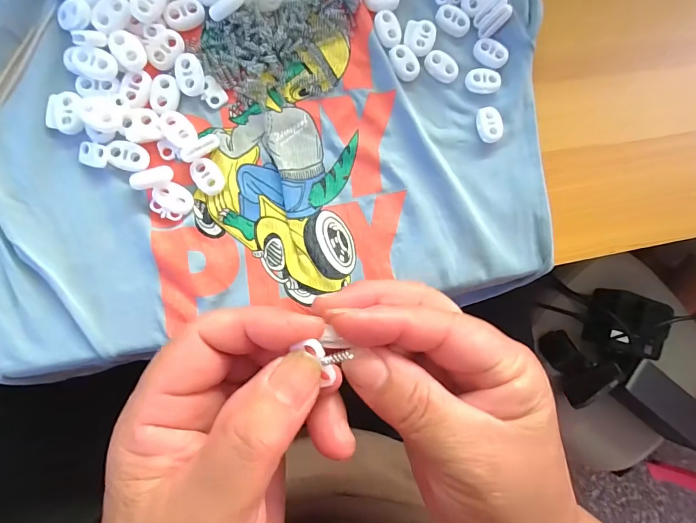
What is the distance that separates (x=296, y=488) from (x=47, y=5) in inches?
12.14

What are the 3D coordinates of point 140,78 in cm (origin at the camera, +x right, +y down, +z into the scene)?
(-11.4, -10.1, 21.4)

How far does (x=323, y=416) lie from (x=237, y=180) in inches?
5.56

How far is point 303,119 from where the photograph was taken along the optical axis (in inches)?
9.12

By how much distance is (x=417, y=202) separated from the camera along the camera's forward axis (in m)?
0.238

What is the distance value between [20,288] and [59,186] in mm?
57

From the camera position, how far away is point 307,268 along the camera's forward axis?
0.226 meters

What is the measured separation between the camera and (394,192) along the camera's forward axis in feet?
0.775

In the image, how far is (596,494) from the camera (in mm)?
821

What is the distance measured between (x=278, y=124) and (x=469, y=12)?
142 millimetres

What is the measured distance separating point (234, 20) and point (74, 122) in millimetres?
104

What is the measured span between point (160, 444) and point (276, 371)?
4.2cm

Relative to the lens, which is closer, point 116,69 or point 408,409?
point 408,409

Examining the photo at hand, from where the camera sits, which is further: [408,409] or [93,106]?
[93,106]

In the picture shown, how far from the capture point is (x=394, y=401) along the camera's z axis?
0.138m

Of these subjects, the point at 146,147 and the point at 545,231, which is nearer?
the point at 146,147

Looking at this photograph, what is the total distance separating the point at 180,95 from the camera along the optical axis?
0.719 feet

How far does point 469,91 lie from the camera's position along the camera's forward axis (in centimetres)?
24.7

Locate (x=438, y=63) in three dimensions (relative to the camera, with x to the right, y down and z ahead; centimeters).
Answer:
(5.6, -12.3, 24.1)

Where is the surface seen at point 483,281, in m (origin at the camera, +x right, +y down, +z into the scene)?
(0.084, 0.012, 0.243)

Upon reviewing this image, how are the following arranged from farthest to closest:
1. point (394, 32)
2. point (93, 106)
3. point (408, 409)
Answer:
point (394, 32)
point (93, 106)
point (408, 409)

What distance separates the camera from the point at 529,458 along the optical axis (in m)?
0.136

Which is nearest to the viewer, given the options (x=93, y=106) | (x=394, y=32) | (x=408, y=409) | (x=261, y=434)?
(x=261, y=434)
